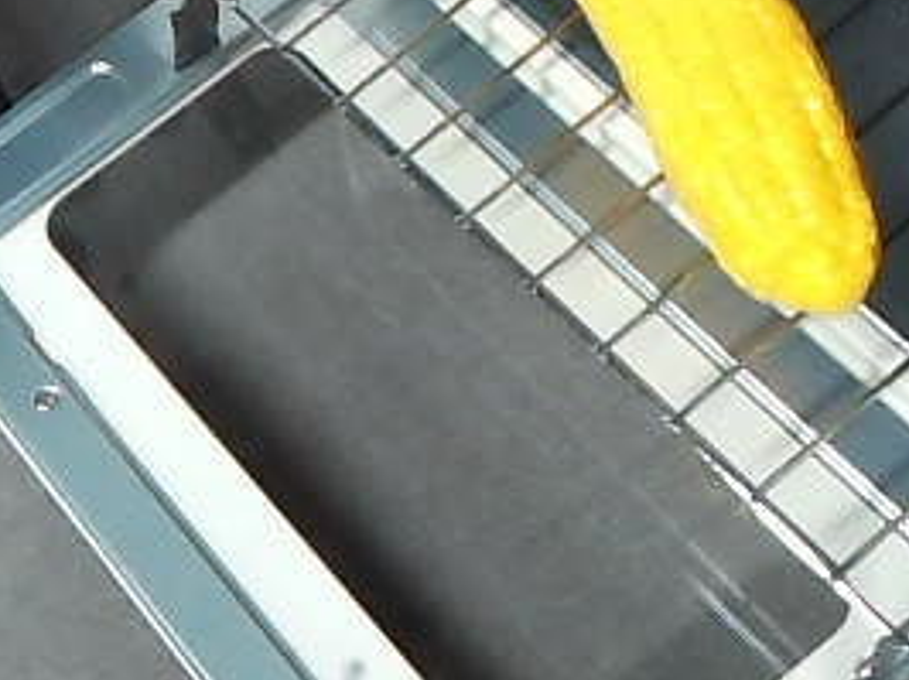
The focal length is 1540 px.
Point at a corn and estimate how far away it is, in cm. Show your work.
Pixel: (695, 35)
Edge pixels: (629, 94), (795, 6)
Size in the image = sqrt((795 - 629)**2 + (94 - 6)**2) = 188 px
Physical size ~ 4.0 cm
Distance = focal length * physical size / size in the image = 1540 * 4.0 / 188 = 32.8 cm
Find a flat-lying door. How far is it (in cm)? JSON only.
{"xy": [353, 377], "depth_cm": 43.0}
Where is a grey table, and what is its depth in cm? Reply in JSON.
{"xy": [83, 637], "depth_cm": 41.5}
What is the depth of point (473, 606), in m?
0.400
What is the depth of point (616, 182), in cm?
38.5
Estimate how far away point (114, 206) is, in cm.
46.6
